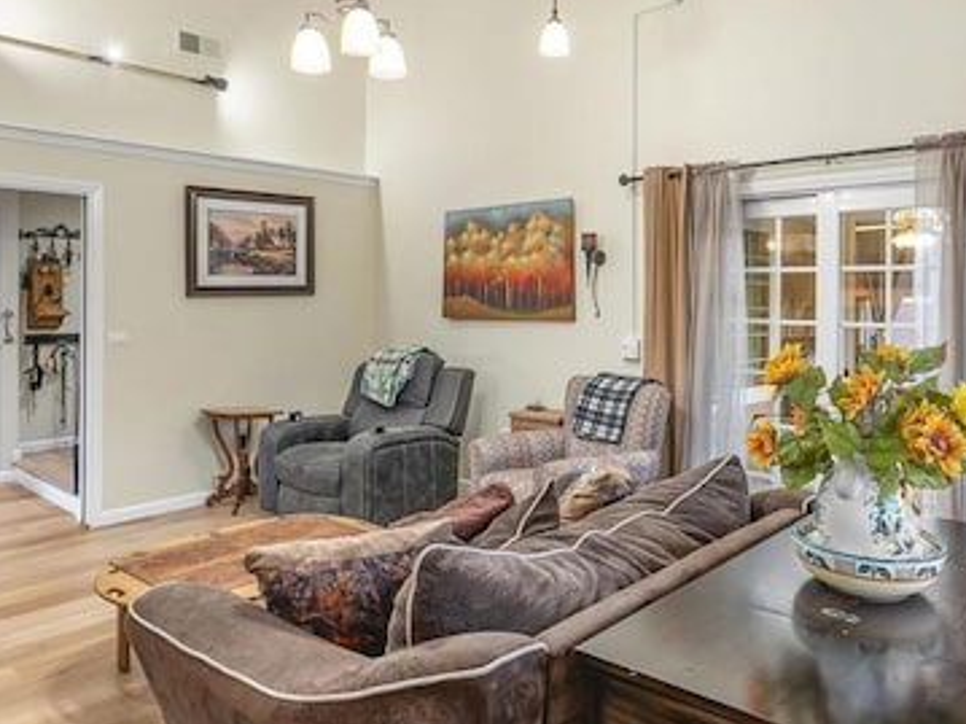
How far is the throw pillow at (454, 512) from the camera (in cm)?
229.3
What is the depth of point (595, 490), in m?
2.36
